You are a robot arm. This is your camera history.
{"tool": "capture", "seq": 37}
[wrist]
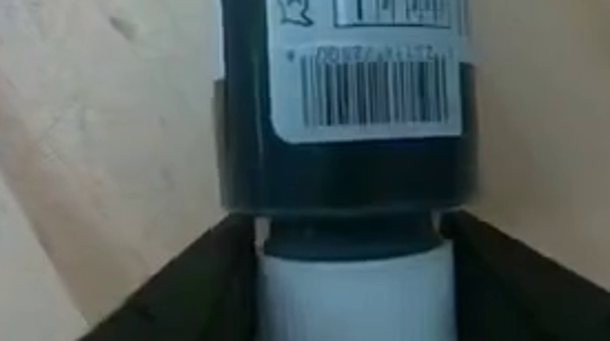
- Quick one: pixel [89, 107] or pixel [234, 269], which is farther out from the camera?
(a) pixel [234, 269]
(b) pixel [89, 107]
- b
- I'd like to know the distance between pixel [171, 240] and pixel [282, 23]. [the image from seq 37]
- 0.05 m
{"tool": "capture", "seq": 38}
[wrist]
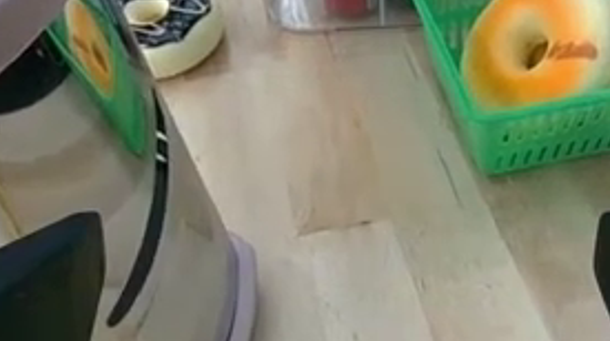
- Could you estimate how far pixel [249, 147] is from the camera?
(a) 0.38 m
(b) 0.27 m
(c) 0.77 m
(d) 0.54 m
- a
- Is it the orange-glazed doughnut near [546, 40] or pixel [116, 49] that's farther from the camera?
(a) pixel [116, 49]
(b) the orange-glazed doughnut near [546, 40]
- b
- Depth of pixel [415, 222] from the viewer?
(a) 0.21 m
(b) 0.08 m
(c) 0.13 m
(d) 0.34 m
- d
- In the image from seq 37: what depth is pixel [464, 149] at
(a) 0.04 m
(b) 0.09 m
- b
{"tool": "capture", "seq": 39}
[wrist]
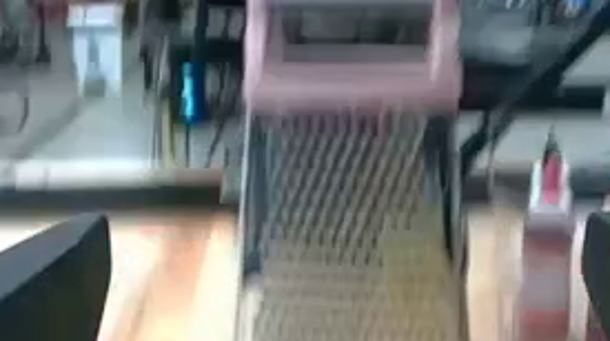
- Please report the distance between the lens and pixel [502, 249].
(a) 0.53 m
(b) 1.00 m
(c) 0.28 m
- a
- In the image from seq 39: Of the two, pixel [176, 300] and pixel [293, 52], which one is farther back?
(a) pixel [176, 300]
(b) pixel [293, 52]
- a
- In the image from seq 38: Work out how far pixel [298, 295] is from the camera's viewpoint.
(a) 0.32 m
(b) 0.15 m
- a
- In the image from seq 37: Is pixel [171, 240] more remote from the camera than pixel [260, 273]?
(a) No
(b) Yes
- b
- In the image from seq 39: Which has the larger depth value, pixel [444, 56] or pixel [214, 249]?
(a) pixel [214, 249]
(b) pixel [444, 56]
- a
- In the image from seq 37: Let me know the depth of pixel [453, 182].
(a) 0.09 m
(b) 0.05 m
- a
